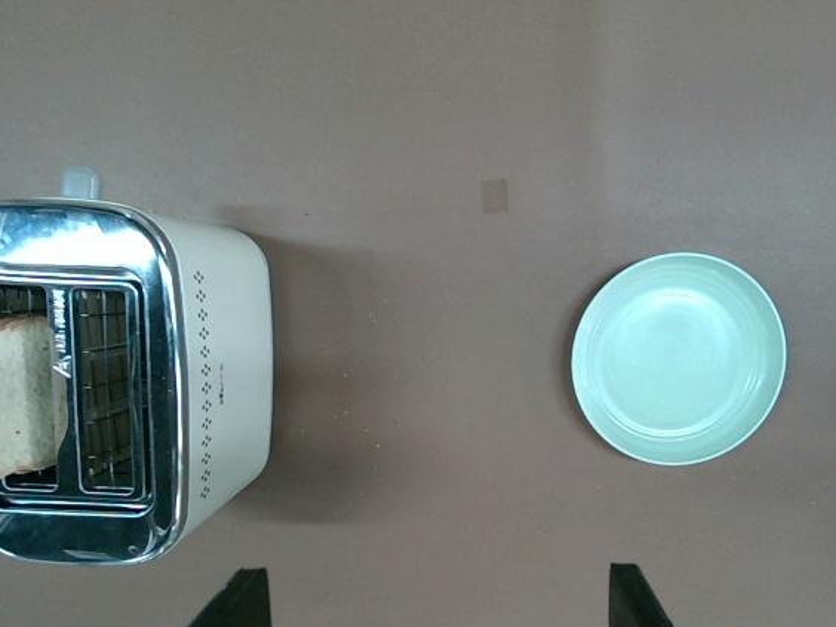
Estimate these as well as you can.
Compute the distance along the gripper's forward axis from the finger tips to the bread slice. In inches, please. -> 8.6
What direction, left or right, puts the gripper in line with the bread slice? -> left
Give the along-axis distance from the fingertip plane to the toaster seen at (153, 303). In inches, please. -> 8.3
Lateral offset, tool tip to the toaster in inches? Count right as positive. -> -7.9
Using the camera on my hand, how far up or down is the toaster from where I point in inches? Positive means down. -> -3.2
